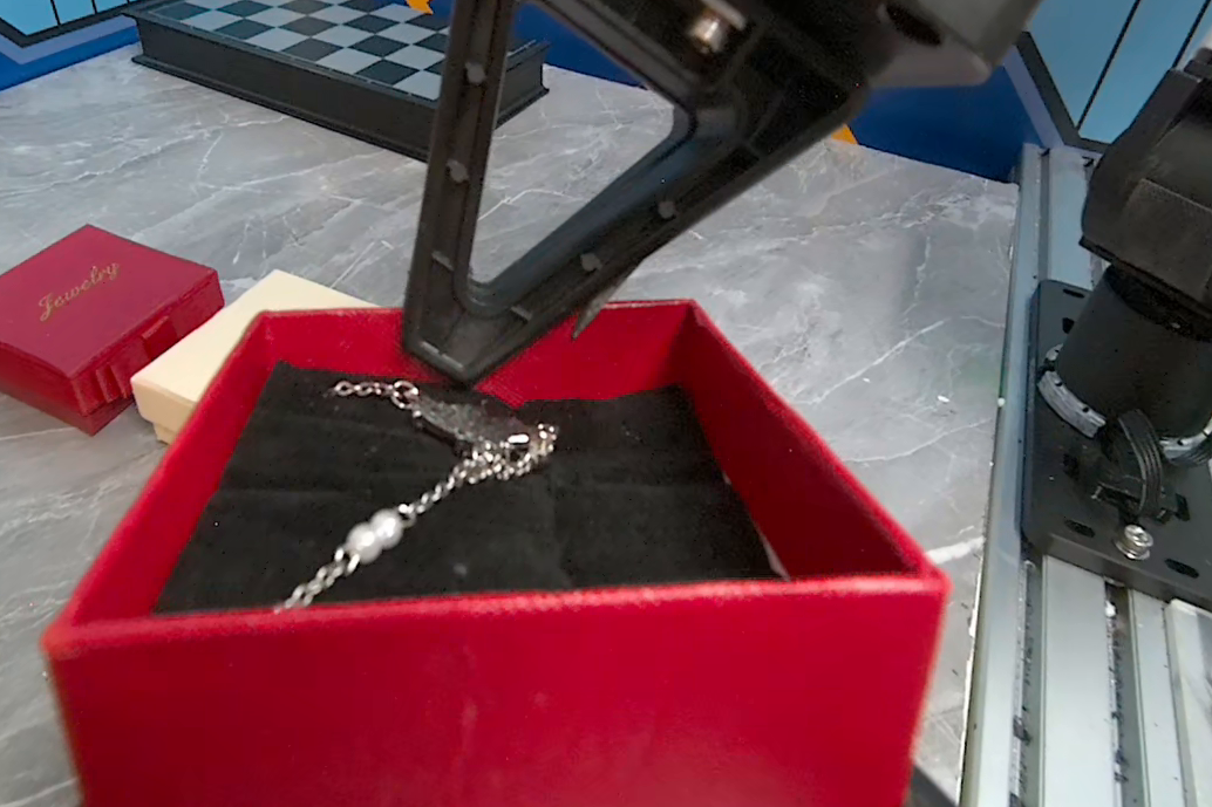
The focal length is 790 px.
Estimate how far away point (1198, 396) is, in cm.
32.5
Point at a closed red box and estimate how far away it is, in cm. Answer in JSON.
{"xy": [80, 314], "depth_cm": 34.7}
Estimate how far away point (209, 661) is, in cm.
6.5
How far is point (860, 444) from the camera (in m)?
0.360
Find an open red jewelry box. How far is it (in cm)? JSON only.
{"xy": [491, 736], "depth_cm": 7.0}
